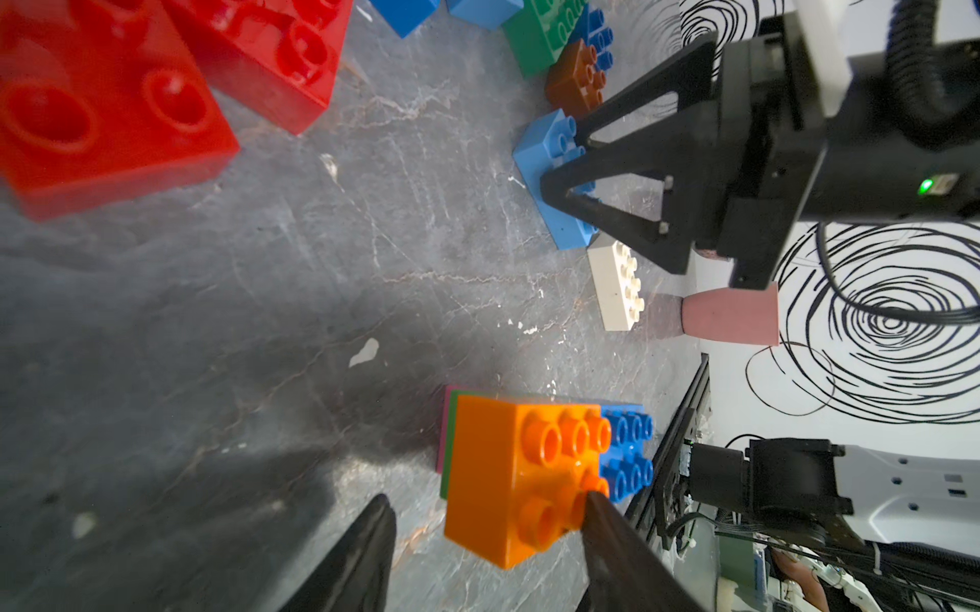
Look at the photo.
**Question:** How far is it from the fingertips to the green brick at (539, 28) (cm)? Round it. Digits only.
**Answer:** 20

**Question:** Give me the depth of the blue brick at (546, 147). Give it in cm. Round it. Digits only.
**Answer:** 17

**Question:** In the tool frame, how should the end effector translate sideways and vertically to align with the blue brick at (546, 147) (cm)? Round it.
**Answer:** 3 right; 8 up

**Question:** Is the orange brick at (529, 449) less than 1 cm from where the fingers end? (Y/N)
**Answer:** N.

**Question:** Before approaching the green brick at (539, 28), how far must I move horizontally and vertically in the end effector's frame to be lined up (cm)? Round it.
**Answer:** 3 right; 13 up

